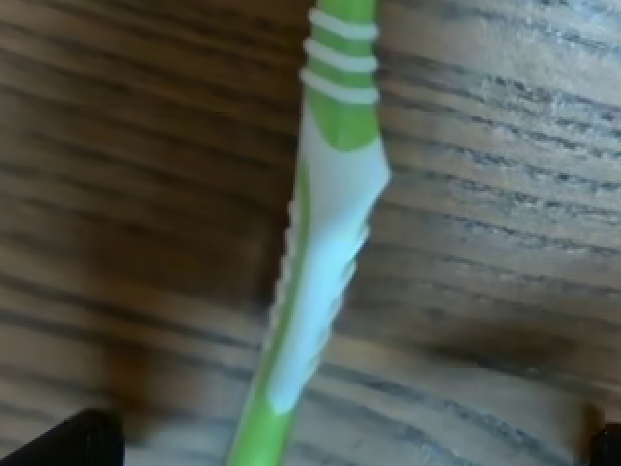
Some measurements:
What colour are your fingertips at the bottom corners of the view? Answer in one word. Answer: Black
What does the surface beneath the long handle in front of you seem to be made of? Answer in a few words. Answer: Wood or wood-grain laminate
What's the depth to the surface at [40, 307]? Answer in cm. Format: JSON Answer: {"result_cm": 9.8}
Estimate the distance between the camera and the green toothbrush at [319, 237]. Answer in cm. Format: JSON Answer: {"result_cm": 8.2}
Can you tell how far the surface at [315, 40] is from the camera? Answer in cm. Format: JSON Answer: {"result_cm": 7.7}
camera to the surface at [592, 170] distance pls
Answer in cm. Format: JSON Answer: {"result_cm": 8.4}
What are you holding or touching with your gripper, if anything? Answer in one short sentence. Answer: You don't appear to be holding anything.
